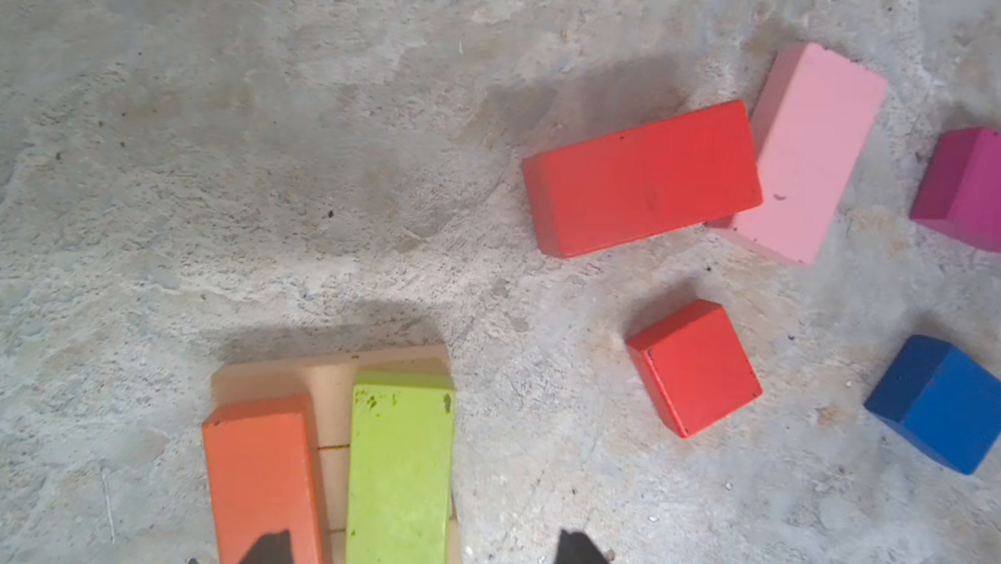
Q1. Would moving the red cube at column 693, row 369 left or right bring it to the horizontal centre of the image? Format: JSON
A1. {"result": "left"}

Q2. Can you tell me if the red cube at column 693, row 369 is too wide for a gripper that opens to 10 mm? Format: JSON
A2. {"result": true}

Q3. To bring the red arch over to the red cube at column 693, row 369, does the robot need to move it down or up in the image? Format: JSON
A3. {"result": "down"}

